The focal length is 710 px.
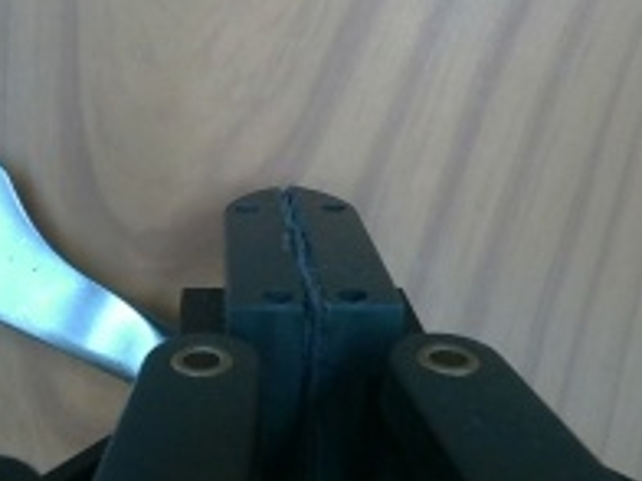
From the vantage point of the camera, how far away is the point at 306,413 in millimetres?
80

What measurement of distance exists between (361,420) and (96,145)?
5.8 cm

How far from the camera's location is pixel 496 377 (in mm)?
74

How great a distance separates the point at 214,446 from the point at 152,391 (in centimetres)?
1.0

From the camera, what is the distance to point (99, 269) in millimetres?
107

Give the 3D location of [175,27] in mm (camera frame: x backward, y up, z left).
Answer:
(-108, 32, 22)

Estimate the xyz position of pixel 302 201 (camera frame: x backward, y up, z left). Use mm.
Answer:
(-107, 6, 3)

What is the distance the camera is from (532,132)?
0.386 feet

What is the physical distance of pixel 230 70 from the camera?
4.30 inches

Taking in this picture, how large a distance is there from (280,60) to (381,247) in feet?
0.11

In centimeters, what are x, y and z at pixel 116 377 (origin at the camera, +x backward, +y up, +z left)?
(-10.8, -2.2, 3.2)

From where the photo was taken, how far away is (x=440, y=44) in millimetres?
115

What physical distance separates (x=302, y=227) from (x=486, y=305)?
39mm

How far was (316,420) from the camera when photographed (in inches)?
3.14

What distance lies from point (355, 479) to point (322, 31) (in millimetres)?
67

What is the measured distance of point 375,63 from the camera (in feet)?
0.37

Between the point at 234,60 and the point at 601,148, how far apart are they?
6.0 cm

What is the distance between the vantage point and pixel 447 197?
116 mm
